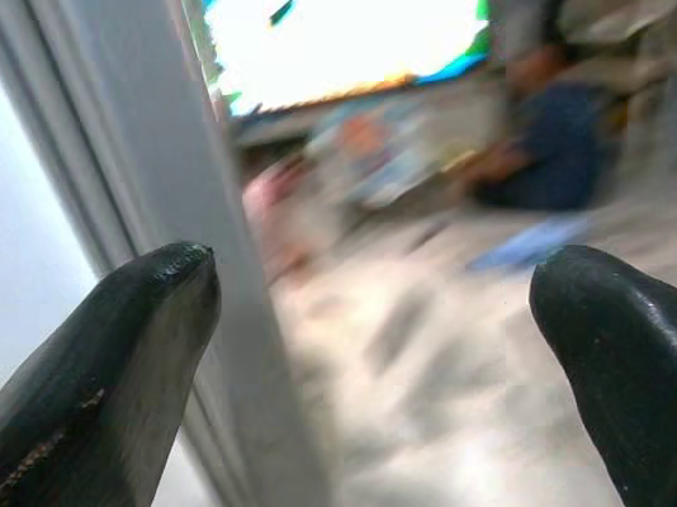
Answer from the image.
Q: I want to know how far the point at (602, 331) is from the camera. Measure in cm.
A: Roughly 7.8 cm
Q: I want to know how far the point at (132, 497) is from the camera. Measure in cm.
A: Roughly 7.0 cm
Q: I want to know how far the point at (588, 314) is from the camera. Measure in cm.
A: Roughly 8.2 cm
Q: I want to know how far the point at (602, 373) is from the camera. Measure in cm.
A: Roughly 7.9 cm
